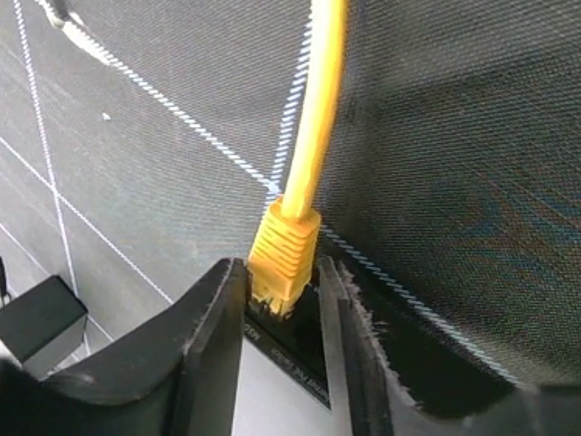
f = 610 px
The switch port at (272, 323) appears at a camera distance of 15.0 cm.
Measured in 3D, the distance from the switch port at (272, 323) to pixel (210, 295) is 3.8 cm.
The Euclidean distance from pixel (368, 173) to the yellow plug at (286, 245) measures 2.4 cm.
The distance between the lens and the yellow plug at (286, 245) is 13.1 cm.
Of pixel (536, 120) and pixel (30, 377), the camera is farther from pixel (536, 120).
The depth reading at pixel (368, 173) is 12.4 cm.
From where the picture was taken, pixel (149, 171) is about 19.2 cm away.
